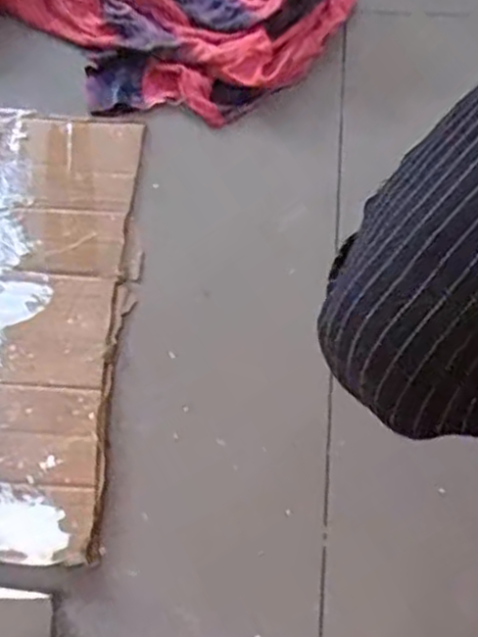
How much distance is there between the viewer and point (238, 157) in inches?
26.06

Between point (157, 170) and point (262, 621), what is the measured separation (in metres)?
0.378

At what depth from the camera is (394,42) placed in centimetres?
73.0

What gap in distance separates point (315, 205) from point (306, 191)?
0.053 feet

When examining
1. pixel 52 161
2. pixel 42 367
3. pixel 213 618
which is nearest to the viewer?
pixel 213 618

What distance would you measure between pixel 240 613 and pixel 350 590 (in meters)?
0.080

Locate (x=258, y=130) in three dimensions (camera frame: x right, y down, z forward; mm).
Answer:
(18, -172, 676)

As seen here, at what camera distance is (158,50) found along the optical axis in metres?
0.690

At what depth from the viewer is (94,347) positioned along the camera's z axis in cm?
60.5

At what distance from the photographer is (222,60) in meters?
0.683

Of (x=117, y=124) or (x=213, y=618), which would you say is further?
(x=117, y=124)

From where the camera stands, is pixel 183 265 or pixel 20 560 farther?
pixel 183 265

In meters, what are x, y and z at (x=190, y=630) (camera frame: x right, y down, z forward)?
(-0.034, 0.220, 0.543)

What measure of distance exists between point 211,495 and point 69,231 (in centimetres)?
25.4

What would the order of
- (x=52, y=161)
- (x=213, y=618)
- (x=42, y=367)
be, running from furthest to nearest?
(x=52, y=161), (x=42, y=367), (x=213, y=618)

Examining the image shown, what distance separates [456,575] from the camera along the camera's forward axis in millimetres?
545

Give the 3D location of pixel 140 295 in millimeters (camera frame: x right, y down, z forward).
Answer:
(-82, -20, 624)

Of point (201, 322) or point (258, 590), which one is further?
point (201, 322)

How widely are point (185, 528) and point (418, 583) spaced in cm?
17.2

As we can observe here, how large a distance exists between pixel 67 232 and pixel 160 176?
3.77 inches

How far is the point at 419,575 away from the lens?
0.549m

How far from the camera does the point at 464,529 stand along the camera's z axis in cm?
55.4

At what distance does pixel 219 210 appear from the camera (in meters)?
0.649
